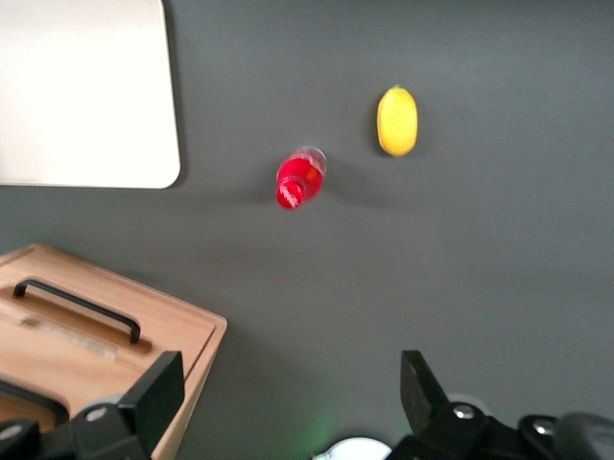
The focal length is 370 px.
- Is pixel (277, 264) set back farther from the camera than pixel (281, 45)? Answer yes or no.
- yes
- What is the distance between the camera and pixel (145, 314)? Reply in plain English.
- Pixel (145, 314) is at a depth of 21.2 inches.
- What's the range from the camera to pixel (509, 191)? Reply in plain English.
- The distance from the camera to pixel (509, 191) is 20.1 inches.
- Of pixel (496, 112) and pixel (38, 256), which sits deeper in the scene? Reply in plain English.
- Of pixel (496, 112) and pixel (38, 256), the camera is farther from pixel (38, 256).
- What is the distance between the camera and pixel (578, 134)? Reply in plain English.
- The camera sees pixel (578, 134) at a depth of 19.0 inches.
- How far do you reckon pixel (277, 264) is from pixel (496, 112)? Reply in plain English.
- The 3D distance between pixel (277, 264) and pixel (496, 112) comes to 14.5 inches.
